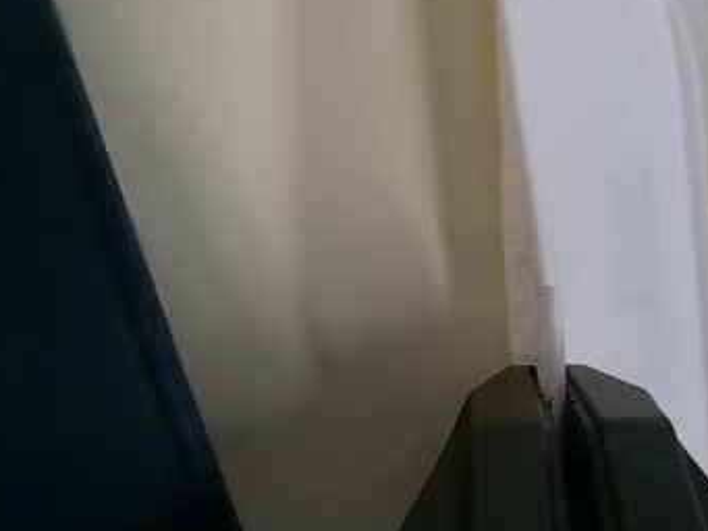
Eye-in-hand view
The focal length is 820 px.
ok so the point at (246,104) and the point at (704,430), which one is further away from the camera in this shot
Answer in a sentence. My answer is the point at (704,430).
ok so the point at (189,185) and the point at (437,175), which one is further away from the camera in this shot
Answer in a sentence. My answer is the point at (437,175).
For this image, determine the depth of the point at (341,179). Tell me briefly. Somewhere near 9.8 centimeters.
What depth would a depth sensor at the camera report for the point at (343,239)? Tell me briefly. Approximately 9.7 centimeters.
